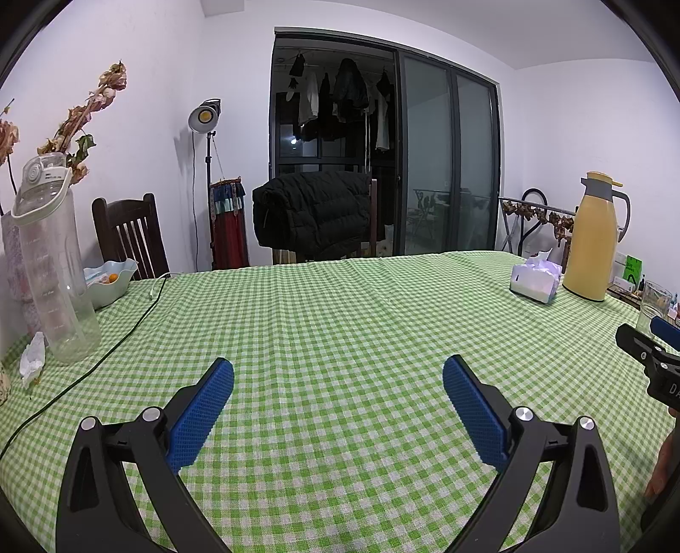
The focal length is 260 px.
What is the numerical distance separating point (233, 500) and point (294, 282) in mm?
420

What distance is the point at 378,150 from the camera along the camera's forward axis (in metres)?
2.882

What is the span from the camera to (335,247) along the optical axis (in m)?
1.040

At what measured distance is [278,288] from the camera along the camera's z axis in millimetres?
484

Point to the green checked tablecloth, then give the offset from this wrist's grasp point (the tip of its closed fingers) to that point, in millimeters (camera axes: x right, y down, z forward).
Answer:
(340, 306), offset (5, -3, 281)

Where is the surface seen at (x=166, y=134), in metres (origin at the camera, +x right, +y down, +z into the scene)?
(-0.961, -0.857, 1.055)

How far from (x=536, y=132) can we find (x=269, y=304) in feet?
10.414

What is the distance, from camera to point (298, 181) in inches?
39.08

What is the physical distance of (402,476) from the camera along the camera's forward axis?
0.147 meters

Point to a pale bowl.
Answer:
(109, 281)

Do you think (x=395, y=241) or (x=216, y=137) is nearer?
(x=216, y=137)

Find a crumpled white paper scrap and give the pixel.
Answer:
(33, 356)

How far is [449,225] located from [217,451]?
8.342 ft

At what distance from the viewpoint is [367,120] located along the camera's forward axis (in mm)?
2735

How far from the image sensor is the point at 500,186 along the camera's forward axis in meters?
2.253

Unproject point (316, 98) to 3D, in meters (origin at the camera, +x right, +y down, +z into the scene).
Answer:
(-0.234, -2.102, 2.385)

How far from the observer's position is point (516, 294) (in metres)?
0.449

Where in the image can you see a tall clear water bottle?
[53, 264]

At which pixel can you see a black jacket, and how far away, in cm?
(315,217), 99.5 cm

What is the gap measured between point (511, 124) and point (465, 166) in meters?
0.920

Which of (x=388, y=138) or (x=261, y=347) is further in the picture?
(x=388, y=138)

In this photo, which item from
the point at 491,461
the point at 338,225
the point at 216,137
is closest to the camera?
the point at 491,461

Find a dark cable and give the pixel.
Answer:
[106,353]
